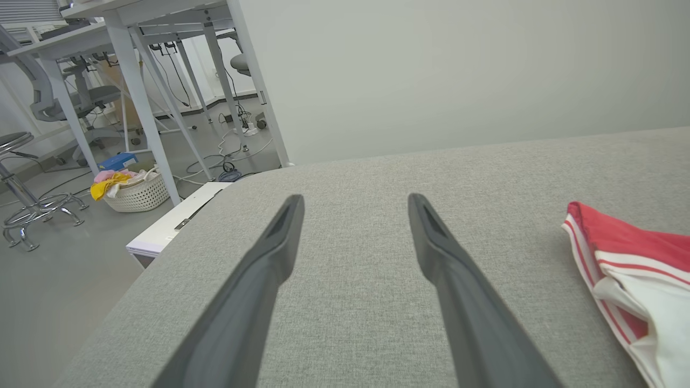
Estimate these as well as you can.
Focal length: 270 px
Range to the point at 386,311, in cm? That's 21.5 cm.
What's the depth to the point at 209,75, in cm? Roughly 274.8 cm from the viewpoint.
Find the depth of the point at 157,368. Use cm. About 21.3 cm.
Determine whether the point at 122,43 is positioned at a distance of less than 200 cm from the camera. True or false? True
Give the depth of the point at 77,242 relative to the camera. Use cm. Estimated at 116.5 cm.
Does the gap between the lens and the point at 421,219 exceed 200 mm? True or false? False
